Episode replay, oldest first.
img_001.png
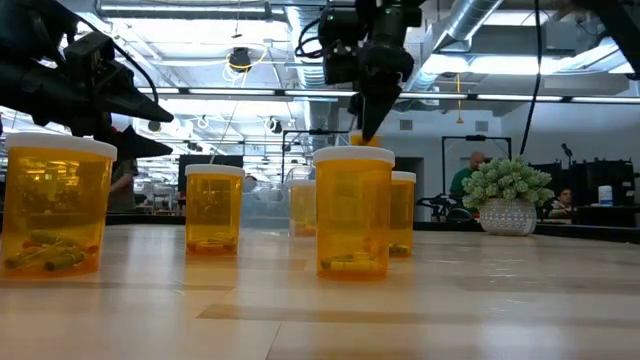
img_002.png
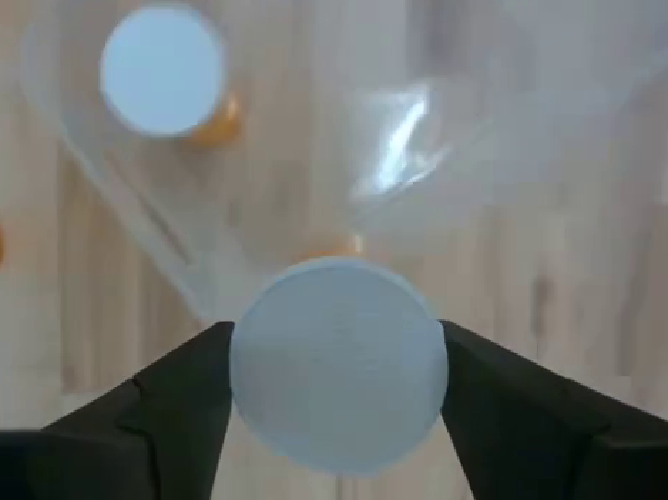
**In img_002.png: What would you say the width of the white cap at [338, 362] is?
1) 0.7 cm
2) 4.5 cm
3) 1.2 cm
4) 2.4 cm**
2) 4.5 cm

